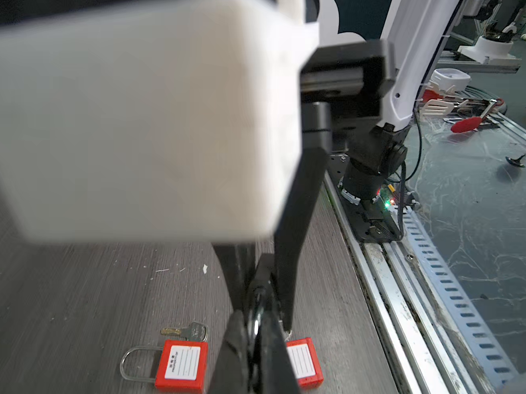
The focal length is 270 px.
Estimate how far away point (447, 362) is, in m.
0.298
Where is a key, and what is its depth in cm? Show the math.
Location: (194, 333)
Endpoints: (160, 331), (207, 331)
Size in pixels = 207 - 160 = 47 px
True size ≈ 5.3 cm
Distance from the camera = focal length * true size / size in pixels = 270 * 5.3 / 47 = 30.4 cm
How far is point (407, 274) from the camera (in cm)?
37.5
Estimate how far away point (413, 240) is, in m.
0.417
